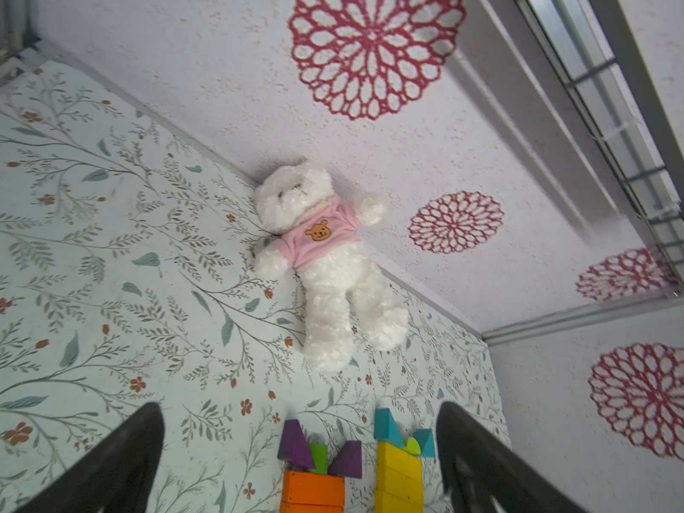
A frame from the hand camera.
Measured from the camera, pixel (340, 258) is 43.9 centimeters away.
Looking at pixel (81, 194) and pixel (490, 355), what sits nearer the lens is pixel (81, 194).
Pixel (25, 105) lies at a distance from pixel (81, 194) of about 12.1 centimeters.
